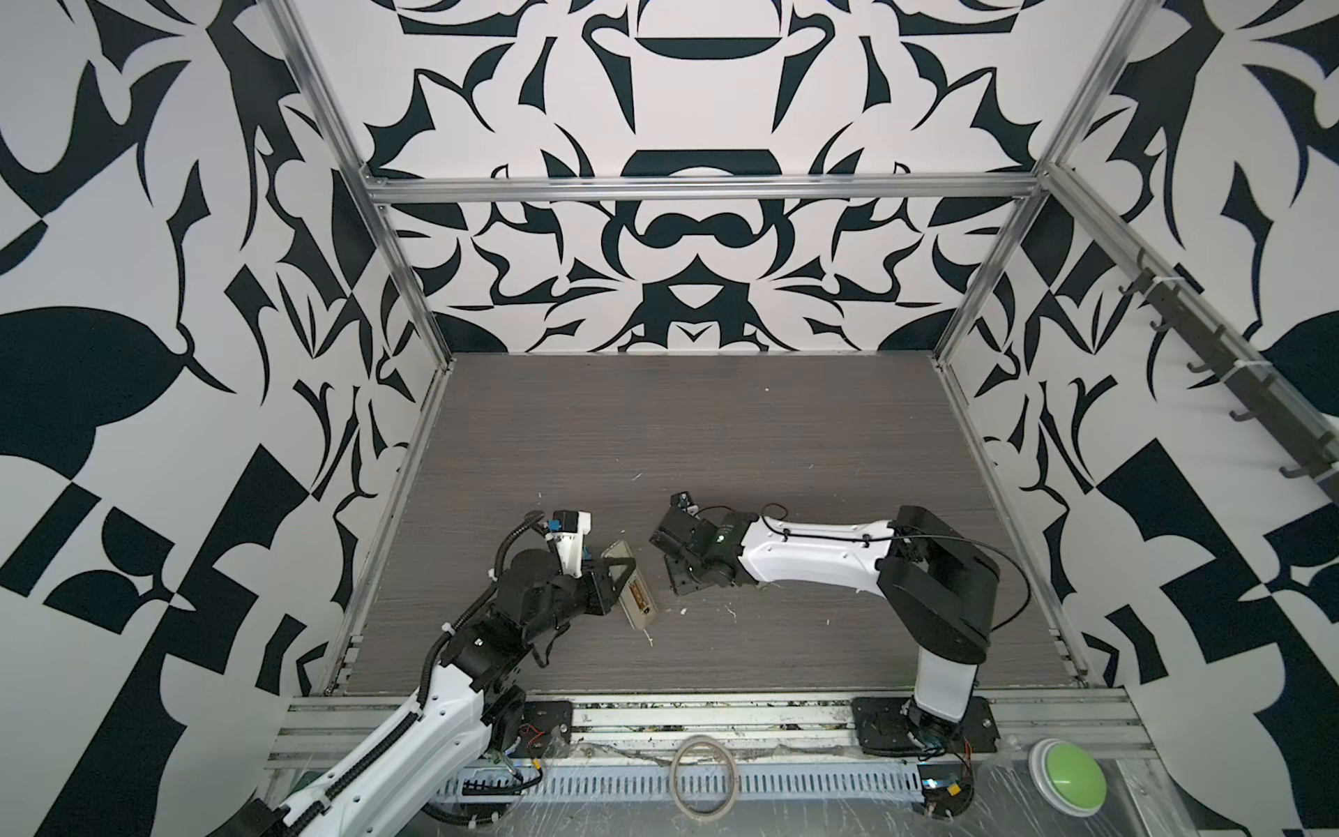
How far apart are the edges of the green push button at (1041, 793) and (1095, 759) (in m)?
0.091
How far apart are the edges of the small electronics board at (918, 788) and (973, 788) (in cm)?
7.0
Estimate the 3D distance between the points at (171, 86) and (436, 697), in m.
0.731
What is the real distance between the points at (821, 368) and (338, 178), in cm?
102.1
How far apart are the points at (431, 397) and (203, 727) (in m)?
0.724
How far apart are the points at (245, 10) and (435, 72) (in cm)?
23.1
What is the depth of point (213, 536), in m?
0.642
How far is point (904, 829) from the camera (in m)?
0.687
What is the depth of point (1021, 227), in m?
0.997
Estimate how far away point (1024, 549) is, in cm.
98.9
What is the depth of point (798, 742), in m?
0.745
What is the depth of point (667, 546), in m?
0.710
